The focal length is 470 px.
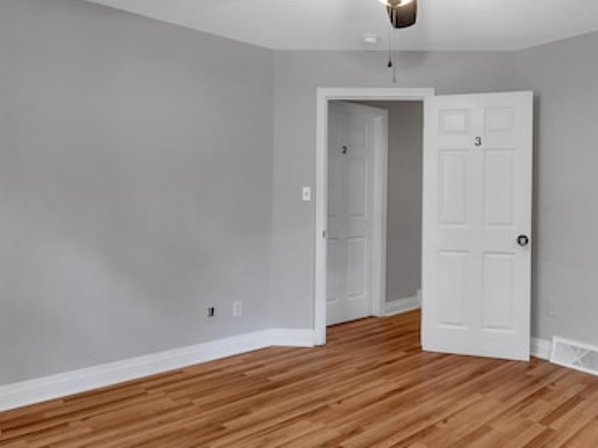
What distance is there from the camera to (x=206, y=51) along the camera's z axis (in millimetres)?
3687

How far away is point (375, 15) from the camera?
3.00 meters

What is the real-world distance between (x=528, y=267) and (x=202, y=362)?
8.48ft

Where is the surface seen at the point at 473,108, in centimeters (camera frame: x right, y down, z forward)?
(139, -92, 350)

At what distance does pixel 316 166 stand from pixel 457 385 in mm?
2003

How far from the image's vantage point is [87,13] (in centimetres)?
321

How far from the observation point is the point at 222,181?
3.82m

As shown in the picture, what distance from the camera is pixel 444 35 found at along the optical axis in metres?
3.27

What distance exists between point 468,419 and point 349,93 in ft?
8.45

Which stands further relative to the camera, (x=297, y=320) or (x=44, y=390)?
(x=297, y=320)

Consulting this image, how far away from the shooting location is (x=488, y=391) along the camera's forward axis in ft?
9.73

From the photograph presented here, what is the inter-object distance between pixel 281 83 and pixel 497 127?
1839mm

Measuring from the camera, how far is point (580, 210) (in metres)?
3.23

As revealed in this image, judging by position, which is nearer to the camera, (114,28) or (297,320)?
(114,28)

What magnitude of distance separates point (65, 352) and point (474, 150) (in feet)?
10.3

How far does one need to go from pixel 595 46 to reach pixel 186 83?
10.0 ft

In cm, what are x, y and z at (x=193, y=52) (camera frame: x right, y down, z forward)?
(-77, -130, 363)

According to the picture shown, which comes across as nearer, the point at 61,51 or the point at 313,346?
the point at 61,51

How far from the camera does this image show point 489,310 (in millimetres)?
3555

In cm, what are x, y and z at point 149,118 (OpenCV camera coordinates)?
(-102, -76, 348)

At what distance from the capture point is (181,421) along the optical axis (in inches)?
113
